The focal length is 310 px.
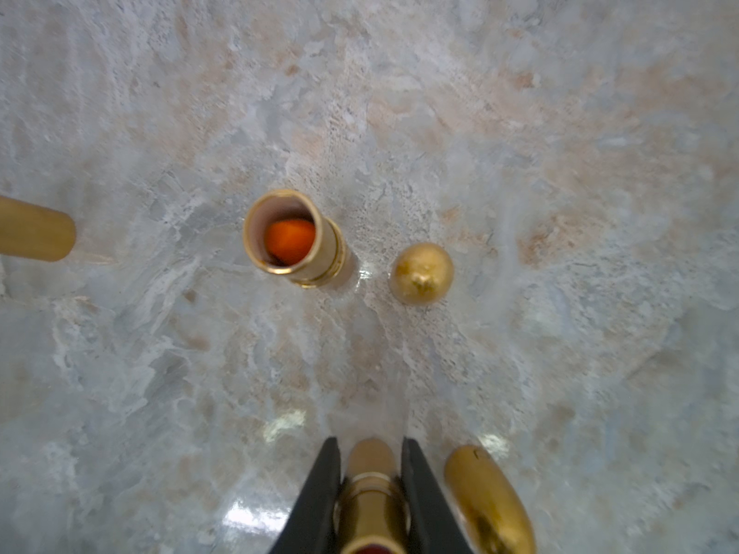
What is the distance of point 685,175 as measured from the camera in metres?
0.12

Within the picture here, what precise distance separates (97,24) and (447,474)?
0.22m

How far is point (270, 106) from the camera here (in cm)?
12.8

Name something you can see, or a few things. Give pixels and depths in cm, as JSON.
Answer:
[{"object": "uncapped lipstick tube", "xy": [371, 508], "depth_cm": 7.3}]

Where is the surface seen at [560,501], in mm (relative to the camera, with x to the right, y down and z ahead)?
(71, 77, 112)

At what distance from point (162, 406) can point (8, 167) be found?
0.11m

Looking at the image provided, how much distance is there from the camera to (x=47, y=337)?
0.12 metres

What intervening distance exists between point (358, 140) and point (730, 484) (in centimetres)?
18.4

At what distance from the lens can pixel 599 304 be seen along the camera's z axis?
0.12 m

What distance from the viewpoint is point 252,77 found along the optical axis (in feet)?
0.42

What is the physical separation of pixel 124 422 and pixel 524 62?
20.7 centimetres

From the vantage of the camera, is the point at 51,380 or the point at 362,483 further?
the point at 51,380

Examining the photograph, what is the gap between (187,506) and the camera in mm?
118

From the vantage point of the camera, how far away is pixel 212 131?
12.8cm

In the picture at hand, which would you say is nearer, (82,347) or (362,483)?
(362,483)

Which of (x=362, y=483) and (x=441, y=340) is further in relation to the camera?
(x=441, y=340)

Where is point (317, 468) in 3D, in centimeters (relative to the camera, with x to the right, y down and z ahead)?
(-1.3, 4.6, 8.0)

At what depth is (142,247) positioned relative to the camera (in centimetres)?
12.6
